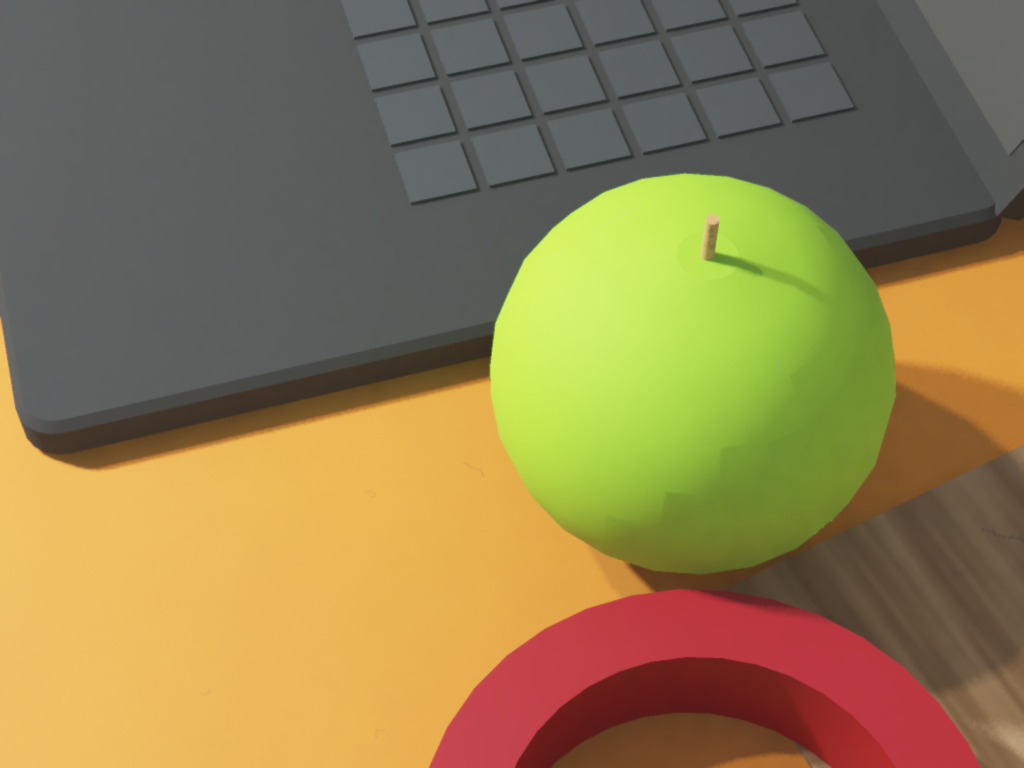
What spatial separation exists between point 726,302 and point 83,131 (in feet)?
0.606

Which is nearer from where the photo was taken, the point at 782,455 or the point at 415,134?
the point at 782,455

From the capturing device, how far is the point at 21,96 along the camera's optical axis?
0.447 meters

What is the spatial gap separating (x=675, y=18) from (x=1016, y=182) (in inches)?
3.80

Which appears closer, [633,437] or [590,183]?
[633,437]

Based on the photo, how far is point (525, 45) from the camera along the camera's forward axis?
1.496 ft

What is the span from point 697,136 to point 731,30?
0.038m

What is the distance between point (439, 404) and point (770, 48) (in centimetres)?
12.8

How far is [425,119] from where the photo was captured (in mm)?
441

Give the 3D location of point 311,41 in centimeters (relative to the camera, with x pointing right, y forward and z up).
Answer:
(-5.0, 45.8, 8.6)

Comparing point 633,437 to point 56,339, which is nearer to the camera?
point 633,437

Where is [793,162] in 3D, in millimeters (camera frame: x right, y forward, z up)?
(67, 435, 53)

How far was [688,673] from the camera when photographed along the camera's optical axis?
0.349 metres

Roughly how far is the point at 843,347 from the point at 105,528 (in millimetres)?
161

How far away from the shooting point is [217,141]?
0.438 metres

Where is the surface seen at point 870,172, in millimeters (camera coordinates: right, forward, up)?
(85, 433, 50)

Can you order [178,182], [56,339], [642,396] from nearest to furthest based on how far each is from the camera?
[642,396], [56,339], [178,182]

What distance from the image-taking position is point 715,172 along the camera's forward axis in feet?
1.420

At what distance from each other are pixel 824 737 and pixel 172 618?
0.134 m

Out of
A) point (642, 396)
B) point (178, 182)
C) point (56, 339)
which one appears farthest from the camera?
point (178, 182)

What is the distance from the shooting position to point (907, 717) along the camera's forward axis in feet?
1.105

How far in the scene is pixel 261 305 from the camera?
0.409 metres

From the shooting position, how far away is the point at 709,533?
1.112ft
